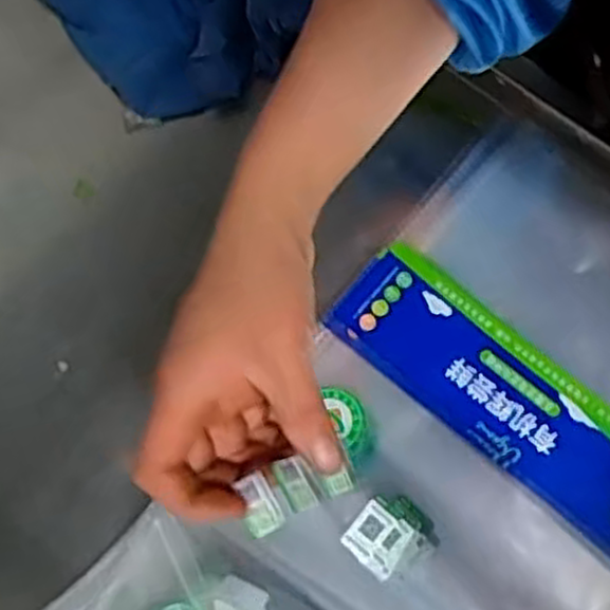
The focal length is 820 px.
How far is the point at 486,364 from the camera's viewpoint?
1.666 feet

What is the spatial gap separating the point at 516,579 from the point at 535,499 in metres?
0.046

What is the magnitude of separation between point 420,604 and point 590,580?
9.9 centimetres

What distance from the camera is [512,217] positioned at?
53.1 cm

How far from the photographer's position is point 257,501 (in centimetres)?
38.0

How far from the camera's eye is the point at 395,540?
0.478 meters

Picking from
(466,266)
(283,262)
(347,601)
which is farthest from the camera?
(466,266)

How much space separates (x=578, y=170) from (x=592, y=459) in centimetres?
19.0

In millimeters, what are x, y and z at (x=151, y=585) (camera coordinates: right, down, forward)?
(-84, 158, 499)

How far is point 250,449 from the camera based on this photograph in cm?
39.8

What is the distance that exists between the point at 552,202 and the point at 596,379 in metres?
0.121

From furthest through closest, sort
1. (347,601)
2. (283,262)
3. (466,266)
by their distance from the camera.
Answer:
(466,266) > (347,601) > (283,262)

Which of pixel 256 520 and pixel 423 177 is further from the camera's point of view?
pixel 423 177

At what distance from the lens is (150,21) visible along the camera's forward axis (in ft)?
1.898

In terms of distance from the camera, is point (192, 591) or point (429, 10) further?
point (192, 591)

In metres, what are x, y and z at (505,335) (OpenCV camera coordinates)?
(0.128, 0.020, 0.510)

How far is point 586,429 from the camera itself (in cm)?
48.8

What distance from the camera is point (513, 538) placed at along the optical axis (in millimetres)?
482

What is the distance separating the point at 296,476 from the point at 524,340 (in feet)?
0.646

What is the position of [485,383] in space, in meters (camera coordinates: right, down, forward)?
(0.113, 0.049, 0.504)

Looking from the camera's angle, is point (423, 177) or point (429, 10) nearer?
point (429, 10)

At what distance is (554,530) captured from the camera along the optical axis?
48.0cm

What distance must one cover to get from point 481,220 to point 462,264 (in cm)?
3.3
